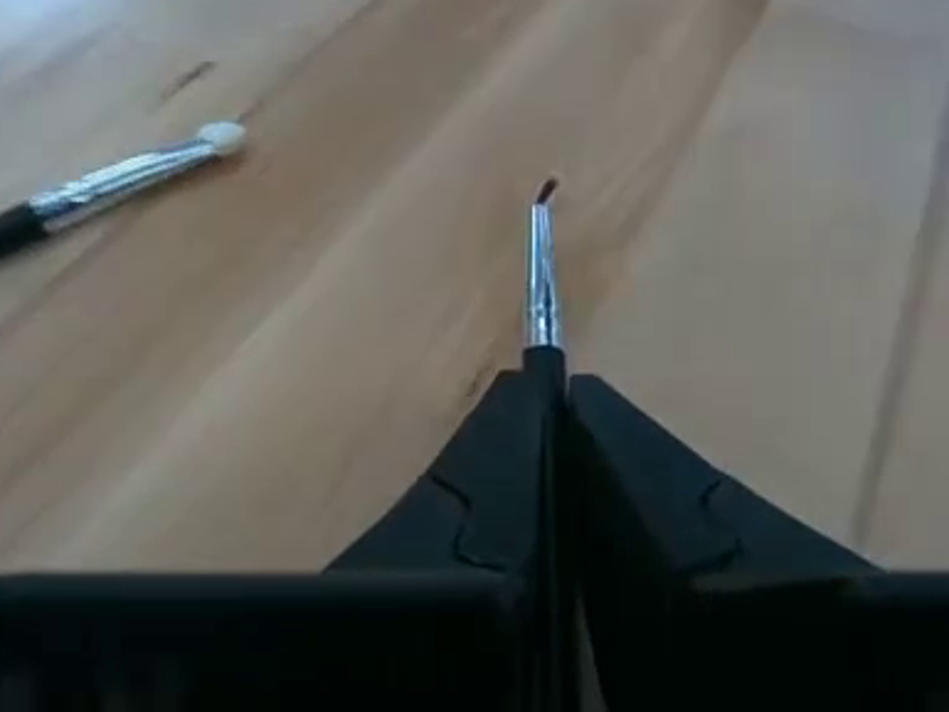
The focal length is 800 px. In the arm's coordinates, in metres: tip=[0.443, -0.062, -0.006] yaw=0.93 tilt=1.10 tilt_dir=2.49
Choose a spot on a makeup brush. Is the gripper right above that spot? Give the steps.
Makeup brush: at (35, 220)
Going straight down, the gripper lands at: (550, 440)
Offset right in the image ≈ -0.085 m
Offset up in the image ≈ 0.037 m
Image right, in the arm's axes = (cos(yaw), sin(yaw)) = (cos(0.93), sin(0.93)) = (0.598, 0.802)
Image up, in the arm's axes = (-sin(yaw), cos(yaw)) = (-0.802, 0.598)
Move = offset right * image right + offset up * image up = -0.085 * (0.598, 0.802) + 0.037 * (-0.802, 0.598) = (-0.081, -0.046) m
Target = tip + move = (0.443, -0.062) + (-0.081, -0.046) = (0.362, -0.108) m
Length of the move = sqrt((-0.081)^2 + (-0.046)^2) = 0.093 m
Lined up (within 0.02 m)? 0.093 >= 0.02, so no
